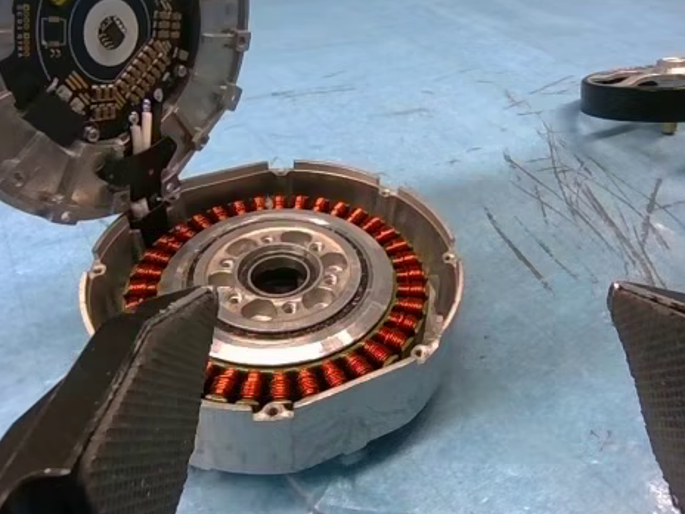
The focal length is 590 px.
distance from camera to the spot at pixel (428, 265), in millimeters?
About 159 millimeters.
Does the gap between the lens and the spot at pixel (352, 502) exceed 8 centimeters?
Yes.
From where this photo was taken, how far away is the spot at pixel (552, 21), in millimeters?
About 412 millimeters.
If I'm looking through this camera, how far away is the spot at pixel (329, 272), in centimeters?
About 14.9 centimeters.
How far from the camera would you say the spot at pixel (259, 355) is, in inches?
About 5.1 inches.
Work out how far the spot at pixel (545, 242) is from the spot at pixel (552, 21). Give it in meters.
About 0.275 meters.
